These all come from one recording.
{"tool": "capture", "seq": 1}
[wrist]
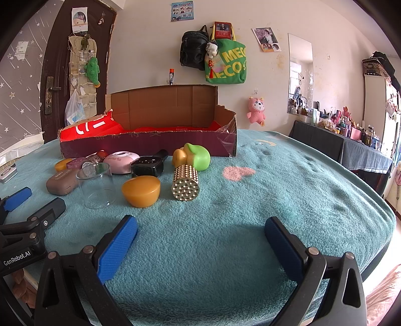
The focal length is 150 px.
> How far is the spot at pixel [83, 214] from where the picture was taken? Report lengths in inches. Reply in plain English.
4.3 inches, roughly.
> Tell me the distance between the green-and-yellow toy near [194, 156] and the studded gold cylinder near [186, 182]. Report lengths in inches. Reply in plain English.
The distance is about 2.2 inches.
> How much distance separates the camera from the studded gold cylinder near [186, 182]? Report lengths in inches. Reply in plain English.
About 5.3 inches.
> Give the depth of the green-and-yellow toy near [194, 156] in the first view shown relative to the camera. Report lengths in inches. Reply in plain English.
It's roughly 7.2 inches from the lens.
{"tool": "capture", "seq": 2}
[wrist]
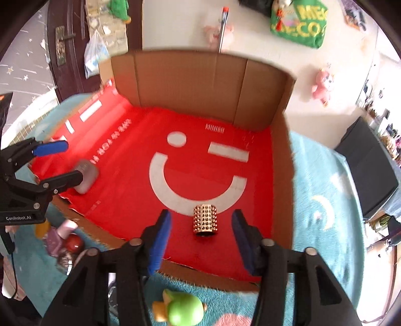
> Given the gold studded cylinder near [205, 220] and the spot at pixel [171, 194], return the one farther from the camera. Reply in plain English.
The spot at pixel [171, 194] is farther.
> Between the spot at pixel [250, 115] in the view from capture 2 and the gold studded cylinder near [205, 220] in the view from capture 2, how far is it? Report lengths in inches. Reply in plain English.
Best guess: 8.0 inches.
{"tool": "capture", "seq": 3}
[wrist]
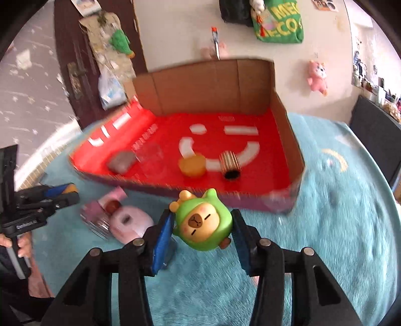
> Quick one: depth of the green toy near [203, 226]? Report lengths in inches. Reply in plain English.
3.6 inches from the camera.
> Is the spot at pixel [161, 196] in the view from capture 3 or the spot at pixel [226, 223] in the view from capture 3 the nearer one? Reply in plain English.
The spot at pixel [226, 223] in the view from capture 3 sits closer.
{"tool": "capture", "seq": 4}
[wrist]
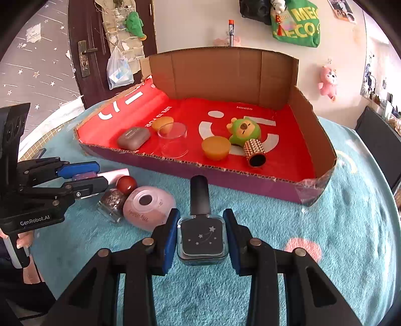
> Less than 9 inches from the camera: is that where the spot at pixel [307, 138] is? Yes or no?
yes
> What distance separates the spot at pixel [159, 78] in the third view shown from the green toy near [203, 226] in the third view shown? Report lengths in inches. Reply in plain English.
About 14.5 inches, straight-line.
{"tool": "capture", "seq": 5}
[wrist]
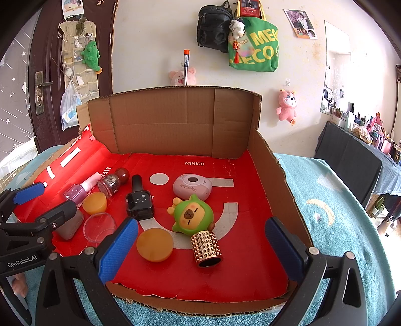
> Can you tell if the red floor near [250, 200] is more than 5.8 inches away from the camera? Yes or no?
yes
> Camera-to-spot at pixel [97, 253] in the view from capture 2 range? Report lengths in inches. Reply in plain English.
About 2.4 inches from the camera.
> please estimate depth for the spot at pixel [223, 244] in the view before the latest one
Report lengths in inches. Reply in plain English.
I'd say 3.6 inches.
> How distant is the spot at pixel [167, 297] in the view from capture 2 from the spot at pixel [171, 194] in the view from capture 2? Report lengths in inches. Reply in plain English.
Around 4.8 inches, point to point.
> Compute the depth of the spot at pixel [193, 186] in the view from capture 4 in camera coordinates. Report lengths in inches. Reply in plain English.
5.2 inches.
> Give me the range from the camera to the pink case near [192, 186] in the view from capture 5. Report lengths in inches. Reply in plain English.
I'd say 7.7 inches.
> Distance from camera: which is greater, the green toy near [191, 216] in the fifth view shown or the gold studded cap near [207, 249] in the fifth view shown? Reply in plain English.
The farther one is the green toy.
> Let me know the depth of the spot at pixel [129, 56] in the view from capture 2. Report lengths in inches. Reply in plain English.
Roughly 8.3 inches.
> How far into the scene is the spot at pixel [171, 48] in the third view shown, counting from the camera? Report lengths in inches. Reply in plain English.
Its depth is about 36.9 inches.
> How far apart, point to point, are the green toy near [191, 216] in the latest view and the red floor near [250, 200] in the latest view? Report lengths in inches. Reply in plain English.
Looks like 3.7 inches.
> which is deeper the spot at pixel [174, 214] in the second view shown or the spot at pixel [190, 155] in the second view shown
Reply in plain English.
The spot at pixel [190, 155] in the second view shown is further.
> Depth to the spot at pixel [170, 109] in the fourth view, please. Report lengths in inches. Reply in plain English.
Maybe 12.7 inches.
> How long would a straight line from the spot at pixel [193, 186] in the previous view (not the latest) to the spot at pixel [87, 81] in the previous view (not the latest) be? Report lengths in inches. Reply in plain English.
40.5 inches
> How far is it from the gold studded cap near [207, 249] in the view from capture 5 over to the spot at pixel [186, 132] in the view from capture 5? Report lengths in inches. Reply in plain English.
About 8.4 inches, straight-line.
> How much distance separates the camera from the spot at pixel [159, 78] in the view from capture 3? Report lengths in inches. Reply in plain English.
Its depth is about 12.5 inches.
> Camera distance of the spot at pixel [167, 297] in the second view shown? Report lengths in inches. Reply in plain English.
Depth: 4.0 inches.
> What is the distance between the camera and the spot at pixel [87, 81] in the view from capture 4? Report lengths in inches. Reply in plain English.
Roughly 24.4 inches.
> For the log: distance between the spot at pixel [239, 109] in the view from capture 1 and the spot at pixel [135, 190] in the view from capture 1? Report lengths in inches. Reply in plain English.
Best guess: 51.2 inches.
